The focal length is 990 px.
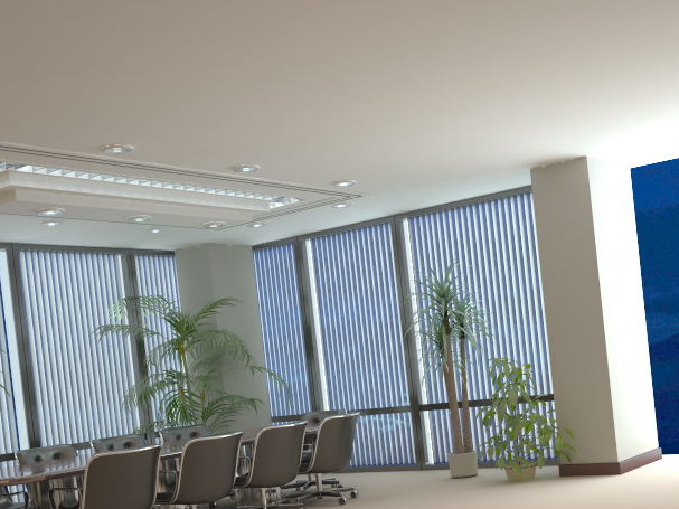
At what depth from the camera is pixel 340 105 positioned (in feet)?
22.6

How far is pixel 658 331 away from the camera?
112ft

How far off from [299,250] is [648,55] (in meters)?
6.87

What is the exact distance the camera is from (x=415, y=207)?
1142 cm

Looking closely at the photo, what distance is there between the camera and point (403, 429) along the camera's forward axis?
11.8 m

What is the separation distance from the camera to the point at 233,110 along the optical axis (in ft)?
22.2

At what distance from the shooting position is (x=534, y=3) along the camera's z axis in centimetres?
531

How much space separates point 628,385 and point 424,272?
305cm

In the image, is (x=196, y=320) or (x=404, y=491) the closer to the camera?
(x=404, y=491)

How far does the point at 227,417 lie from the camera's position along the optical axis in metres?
12.2

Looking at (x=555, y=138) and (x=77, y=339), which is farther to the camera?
(x=77, y=339)

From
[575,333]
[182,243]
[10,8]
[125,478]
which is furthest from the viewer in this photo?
[182,243]

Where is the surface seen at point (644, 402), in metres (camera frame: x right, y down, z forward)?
(3.11, 1.49, 9.79)

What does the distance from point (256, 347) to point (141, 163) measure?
17.4ft

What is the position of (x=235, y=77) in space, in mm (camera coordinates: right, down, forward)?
(-606, -1026, 6072)

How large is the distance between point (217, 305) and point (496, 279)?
11.7 feet

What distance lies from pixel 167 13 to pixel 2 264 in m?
6.83

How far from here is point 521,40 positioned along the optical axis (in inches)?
232

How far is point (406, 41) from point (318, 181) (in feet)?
12.3

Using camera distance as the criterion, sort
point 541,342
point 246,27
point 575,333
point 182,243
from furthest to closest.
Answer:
point 182,243
point 541,342
point 575,333
point 246,27

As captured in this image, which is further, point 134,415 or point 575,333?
point 134,415

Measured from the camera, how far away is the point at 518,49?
19.8ft

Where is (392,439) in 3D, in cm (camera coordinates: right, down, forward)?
(64, 225, 1190)
